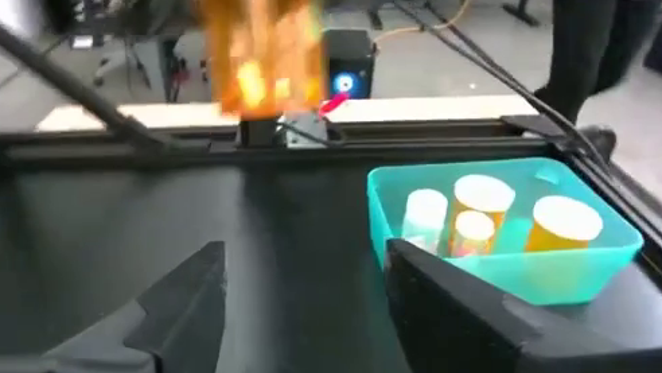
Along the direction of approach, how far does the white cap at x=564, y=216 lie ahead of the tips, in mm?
218 mm.
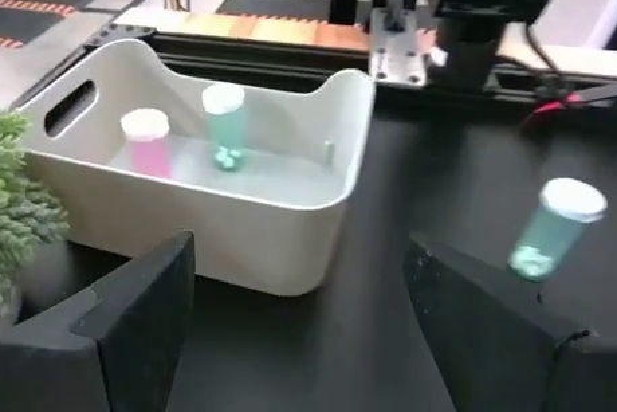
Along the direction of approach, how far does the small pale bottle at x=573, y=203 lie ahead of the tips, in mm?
109 mm.
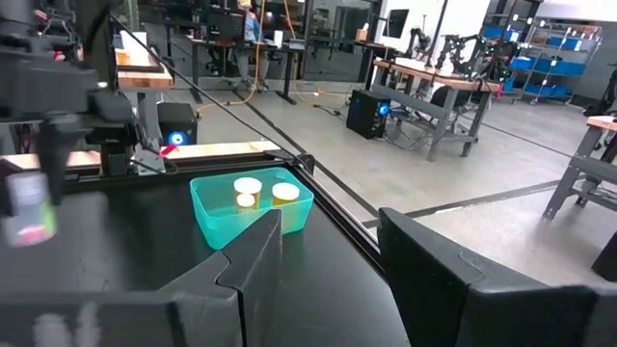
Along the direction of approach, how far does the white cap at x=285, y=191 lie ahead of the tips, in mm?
394 mm.
